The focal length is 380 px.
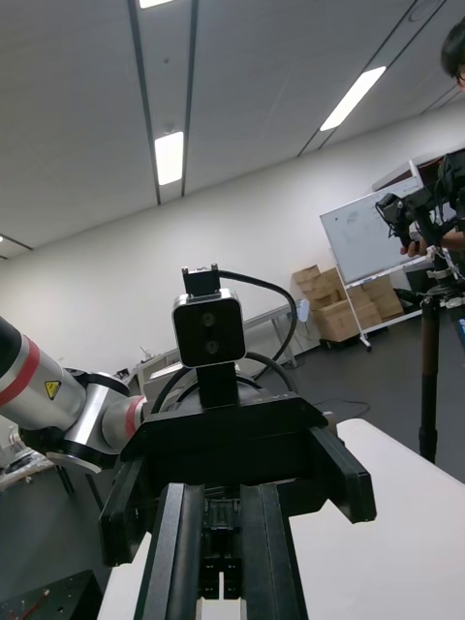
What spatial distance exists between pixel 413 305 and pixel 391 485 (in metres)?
4.851

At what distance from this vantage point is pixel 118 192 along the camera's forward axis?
4.102m

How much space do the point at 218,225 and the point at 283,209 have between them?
2.985ft

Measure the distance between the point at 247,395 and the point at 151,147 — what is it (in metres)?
3.617

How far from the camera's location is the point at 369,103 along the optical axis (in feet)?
14.358

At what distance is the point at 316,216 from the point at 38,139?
357.5cm

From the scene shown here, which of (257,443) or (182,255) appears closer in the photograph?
(257,443)

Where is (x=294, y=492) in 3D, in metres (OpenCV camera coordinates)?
(0.036, 0.099, 0.205)

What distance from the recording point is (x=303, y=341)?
5288 mm

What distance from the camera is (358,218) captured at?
4569 millimetres

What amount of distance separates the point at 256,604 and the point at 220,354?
0.579 ft

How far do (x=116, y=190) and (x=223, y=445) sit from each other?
4.242m

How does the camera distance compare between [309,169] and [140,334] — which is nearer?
[140,334]

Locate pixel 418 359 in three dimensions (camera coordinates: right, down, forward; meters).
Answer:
(1.860, 0.477, 3.692)

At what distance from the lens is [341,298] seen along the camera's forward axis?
4.952 m

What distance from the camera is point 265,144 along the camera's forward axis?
4430 mm

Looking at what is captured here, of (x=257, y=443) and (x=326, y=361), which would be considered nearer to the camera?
(x=257, y=443)

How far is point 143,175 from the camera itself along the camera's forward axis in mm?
3966

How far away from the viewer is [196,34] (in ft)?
7.553

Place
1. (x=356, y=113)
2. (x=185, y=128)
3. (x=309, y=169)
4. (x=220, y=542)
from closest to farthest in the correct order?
1. (x=220, y=542)
2. (x=185, y=128)
3. (x=356, y=113)
4. (x=309, y=169)

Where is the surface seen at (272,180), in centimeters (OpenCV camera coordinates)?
(61.9, -177.4, 516.9)

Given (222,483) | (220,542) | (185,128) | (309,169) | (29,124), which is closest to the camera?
(220,542)

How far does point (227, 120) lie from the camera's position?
3534mm
